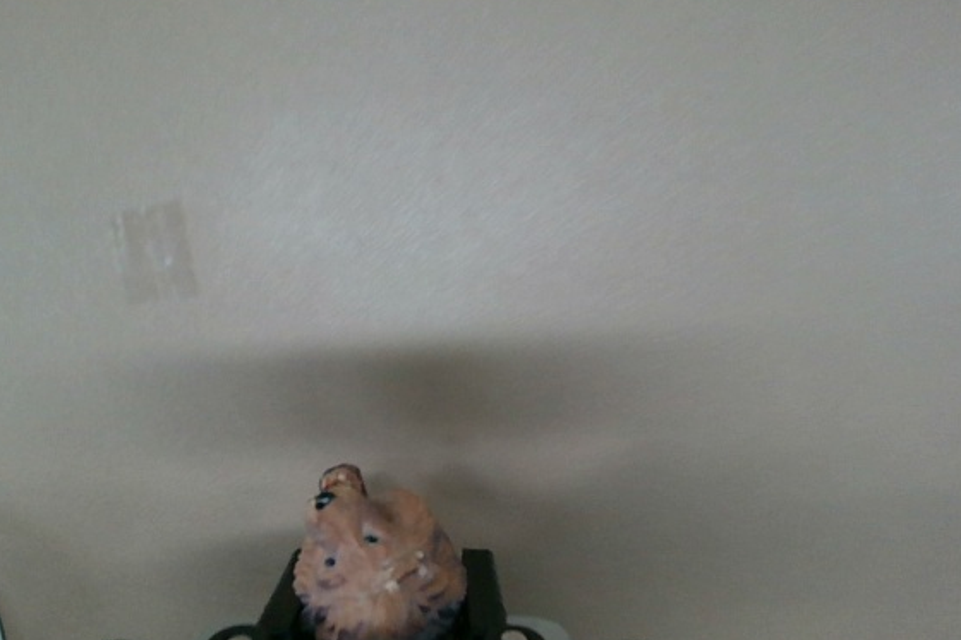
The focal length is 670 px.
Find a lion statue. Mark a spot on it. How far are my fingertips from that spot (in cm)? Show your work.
Where the fingertips would meet: pixel (391, 590), depth: about 16.4 cm
Lion statue: pixel (374, 568), depth: about 12.1 cm
Ahead = object depth - fingertip depth = 12.1 - 16.4 = -4.3 cm
Right of the fingertips: about 0.0 cm
Down from the fingertips: about -2.0 cm
Distance = sqrt(ahead^2 + right^2 + down^2) = sqrt((-4.3)^2 + 0.0^2 + (-2.0)^2) = 4.7 cm
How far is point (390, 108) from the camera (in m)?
0.200
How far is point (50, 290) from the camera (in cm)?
20.4
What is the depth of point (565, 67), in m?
0.199
